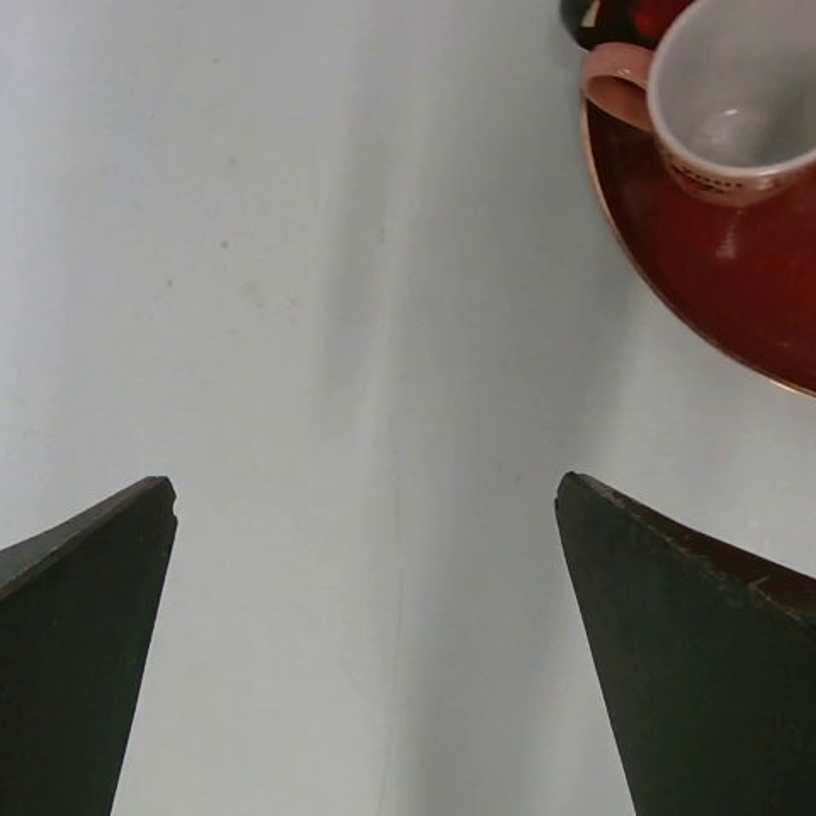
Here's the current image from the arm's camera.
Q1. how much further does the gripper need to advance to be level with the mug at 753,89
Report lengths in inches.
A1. Close to 7.3in.

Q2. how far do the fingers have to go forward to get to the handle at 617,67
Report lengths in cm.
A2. 18.2cm in the pointing direction.

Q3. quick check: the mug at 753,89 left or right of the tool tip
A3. Pretty sure it's right.

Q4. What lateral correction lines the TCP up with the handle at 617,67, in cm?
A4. 9.7cm to the right to line up with the handle at 617,67.

